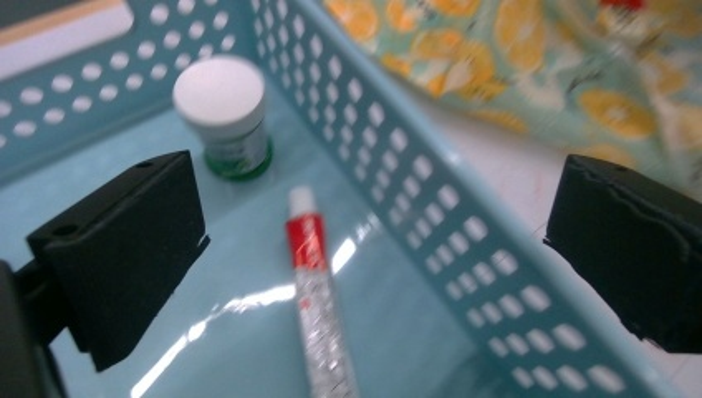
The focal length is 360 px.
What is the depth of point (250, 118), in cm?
16.3
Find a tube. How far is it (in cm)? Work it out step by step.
Pixel: (318, 305)
Edges: (296, 298), (334, 291)
Apparent size = √((334 - 296)² + (298 - 291)²) = 39 px
True size ≈ 1.7 cm
Distance from the camera = focal length · true size / apparent size = 360 · 1.7 / 39 = 15.7 cm
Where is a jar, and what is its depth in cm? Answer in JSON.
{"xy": [224, 113], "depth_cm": 15.7}
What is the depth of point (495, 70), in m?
0.203
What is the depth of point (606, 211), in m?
0.070
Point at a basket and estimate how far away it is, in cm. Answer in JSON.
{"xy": [431, 216], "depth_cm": 15.0}
